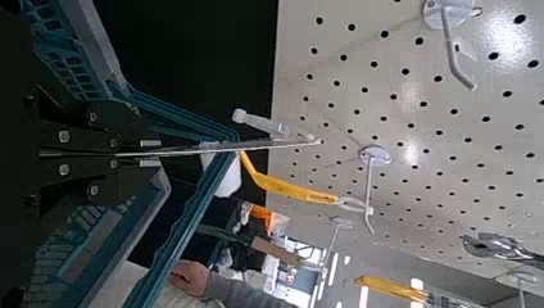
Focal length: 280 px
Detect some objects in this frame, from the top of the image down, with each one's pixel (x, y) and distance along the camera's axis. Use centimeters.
- teal plastic basket: [71, 39], 21.8 cm
- orange handled tool: [267, 182], 30.7 cm
- silver metal tool: [486, 245], 27.0 cm
- metal pegboard hook: [521, 277], 42.3 cm
- orange handled tool: [399, 290], 38.8 cm

